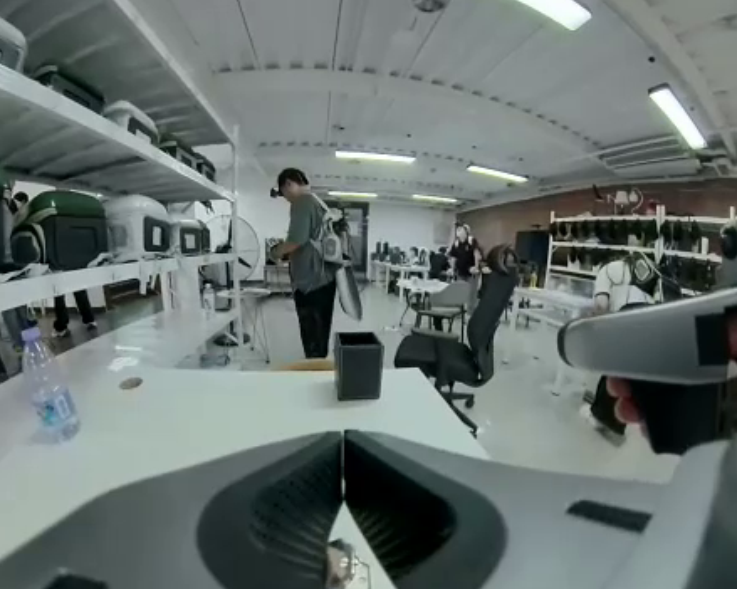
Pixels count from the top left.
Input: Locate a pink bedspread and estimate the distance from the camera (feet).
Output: This photo doesn't show any pink bedspread.
Input: person visible?
Output: yep
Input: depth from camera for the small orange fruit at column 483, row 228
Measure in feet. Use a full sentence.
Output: I can't spot any small orange fruit.
